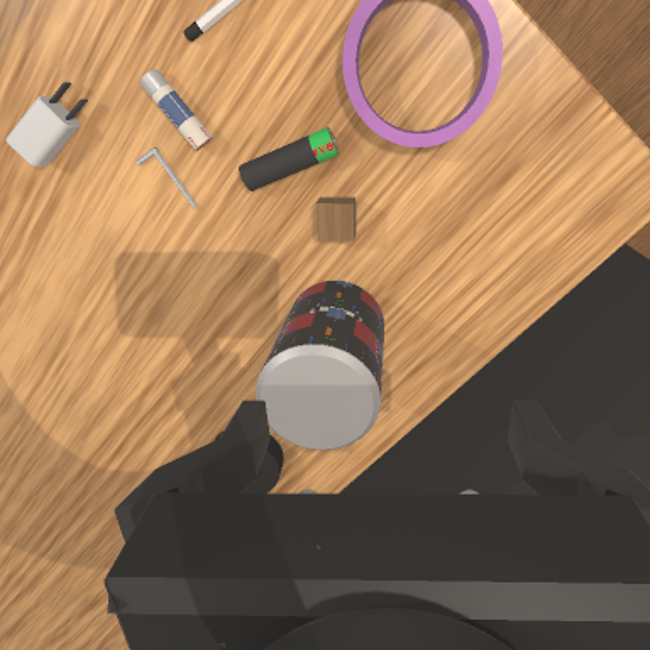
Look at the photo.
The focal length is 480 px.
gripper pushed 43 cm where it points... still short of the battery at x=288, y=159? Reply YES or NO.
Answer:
NO
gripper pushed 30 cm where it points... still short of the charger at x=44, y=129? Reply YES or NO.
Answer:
NO
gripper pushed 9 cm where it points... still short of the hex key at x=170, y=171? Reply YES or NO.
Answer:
YES
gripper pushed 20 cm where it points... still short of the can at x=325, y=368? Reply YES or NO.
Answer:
NO
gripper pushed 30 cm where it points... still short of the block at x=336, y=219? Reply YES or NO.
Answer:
NO
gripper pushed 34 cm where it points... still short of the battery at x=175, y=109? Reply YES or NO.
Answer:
NO
